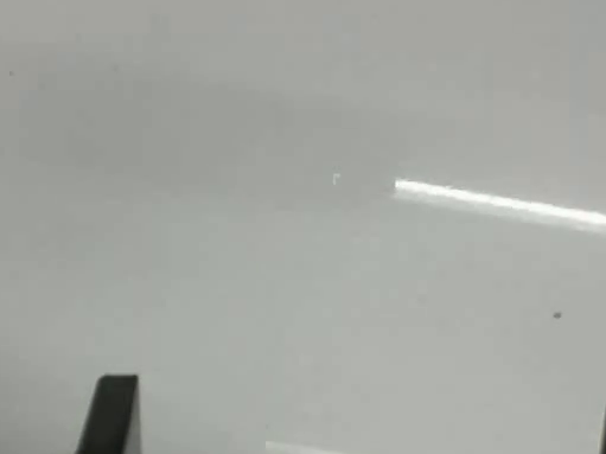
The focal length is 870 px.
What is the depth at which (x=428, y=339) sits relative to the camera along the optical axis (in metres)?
0.316

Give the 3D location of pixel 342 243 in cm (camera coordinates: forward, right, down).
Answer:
(30.5, 1.3, 0.6)

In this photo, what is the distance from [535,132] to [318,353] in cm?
10.5

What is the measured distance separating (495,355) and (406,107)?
0.095m

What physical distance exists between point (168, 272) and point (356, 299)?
0.067m

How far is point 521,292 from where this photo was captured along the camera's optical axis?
315 millimetres

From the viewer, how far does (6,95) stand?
28.4 centimetres

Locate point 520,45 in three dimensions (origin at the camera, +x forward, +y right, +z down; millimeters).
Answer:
(296, 69, -58)

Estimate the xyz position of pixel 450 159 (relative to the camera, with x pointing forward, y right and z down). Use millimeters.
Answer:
(302, 49, -22)

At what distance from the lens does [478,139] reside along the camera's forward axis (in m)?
0.302

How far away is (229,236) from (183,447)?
0.270ft

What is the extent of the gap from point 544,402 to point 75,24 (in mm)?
212

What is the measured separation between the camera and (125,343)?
30.5 centimetres

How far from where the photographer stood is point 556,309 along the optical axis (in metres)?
0.318

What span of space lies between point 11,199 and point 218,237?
0.237ft

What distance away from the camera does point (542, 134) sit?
303 millimetres

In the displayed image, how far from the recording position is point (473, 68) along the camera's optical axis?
296 mm

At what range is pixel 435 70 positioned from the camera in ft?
0.969
